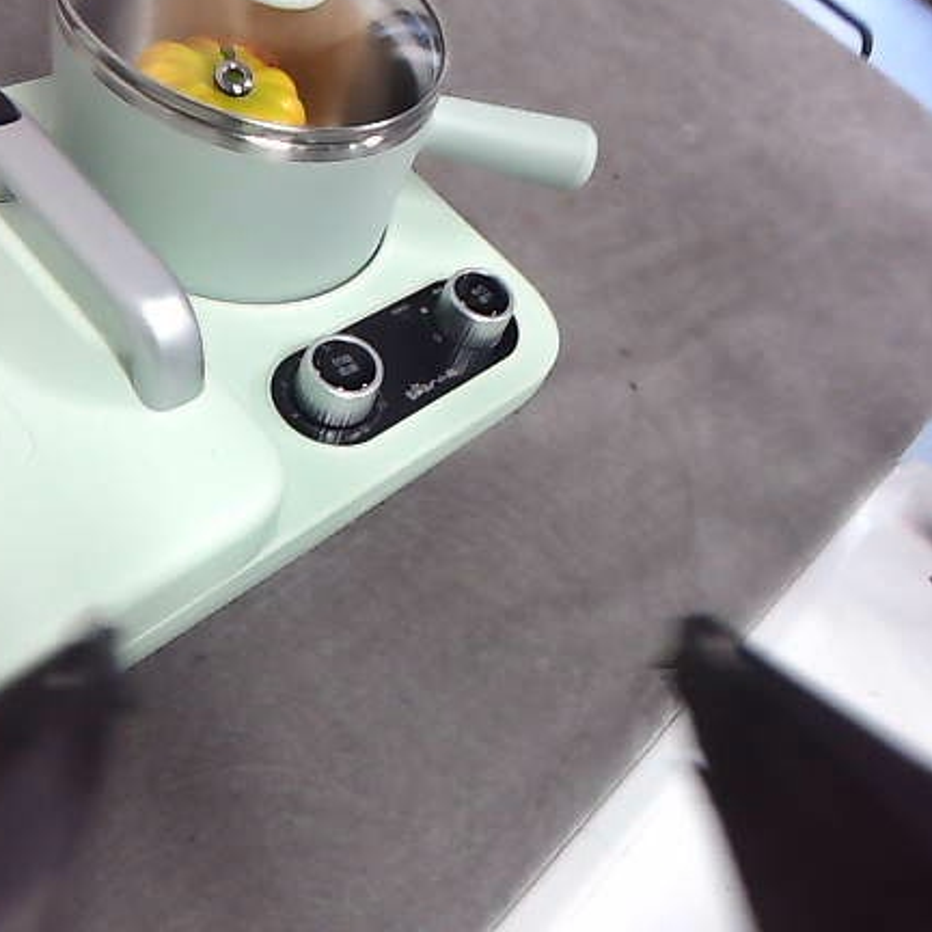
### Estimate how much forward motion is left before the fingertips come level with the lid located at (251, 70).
28 cm more.

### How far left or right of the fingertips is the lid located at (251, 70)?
6 cm to the left, roughly.

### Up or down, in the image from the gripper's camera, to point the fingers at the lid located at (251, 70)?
Up, in its own frame.

